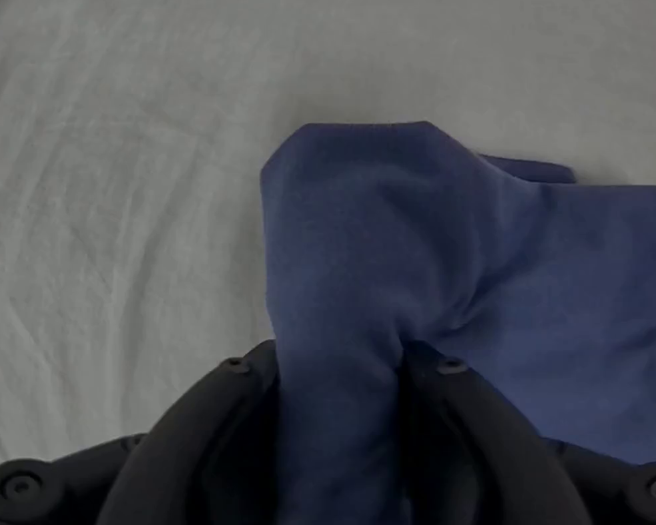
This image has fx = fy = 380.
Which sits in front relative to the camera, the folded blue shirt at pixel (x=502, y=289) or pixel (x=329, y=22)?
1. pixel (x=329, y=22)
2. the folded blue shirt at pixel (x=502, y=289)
2
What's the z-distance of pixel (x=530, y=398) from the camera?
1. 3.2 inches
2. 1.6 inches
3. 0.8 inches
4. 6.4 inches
4
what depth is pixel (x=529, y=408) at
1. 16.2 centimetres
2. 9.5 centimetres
1
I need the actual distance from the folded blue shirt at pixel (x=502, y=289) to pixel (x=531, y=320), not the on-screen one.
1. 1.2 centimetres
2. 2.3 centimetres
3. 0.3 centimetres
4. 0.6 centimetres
2
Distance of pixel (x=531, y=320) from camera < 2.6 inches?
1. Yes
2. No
2
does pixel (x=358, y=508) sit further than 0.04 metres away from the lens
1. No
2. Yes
2
